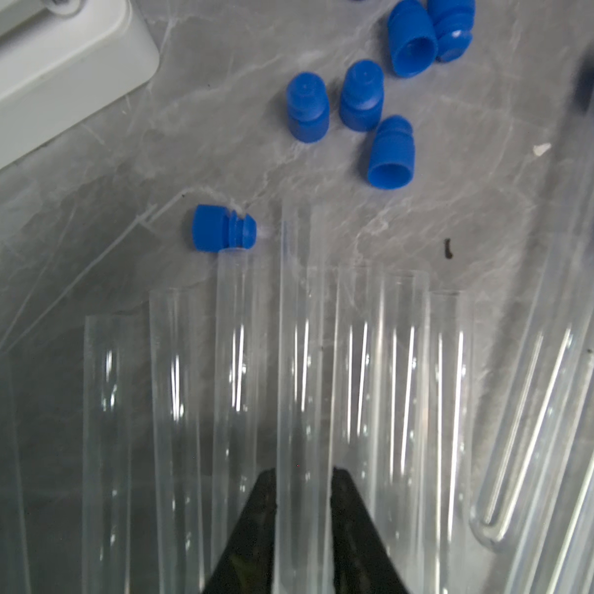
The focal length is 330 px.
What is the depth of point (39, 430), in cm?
12.8
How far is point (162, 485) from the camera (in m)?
0.12
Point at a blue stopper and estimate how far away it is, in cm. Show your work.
Pixel: (362, 93)
Edges: (342, 92), (383, 98)
Size in the image = √((383 − 342)² + (98 − 92)²) = 41 px
True size ≈ 1.4 cm
Distance from the camera = focal length × true size / size in the image = 330 × 1.4 / 41 = 11.3 cm
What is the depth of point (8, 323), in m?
0.13
